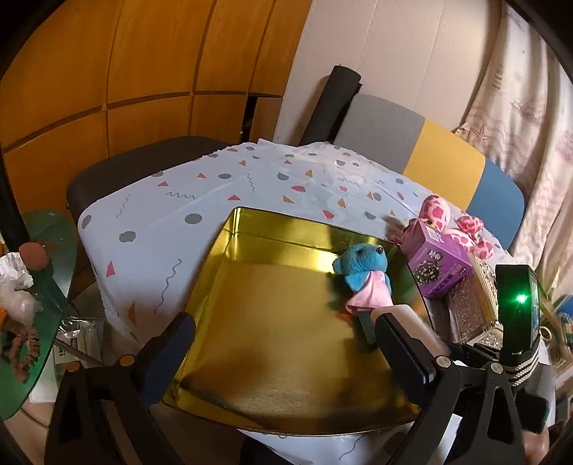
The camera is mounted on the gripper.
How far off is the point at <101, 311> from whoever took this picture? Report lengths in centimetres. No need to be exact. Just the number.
60
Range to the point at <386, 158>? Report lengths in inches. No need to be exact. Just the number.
36
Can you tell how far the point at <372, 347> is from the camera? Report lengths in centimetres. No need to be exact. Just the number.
25
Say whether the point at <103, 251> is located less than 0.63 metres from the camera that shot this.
yes
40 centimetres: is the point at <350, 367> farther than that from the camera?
no
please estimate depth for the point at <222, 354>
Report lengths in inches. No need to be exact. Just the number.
8
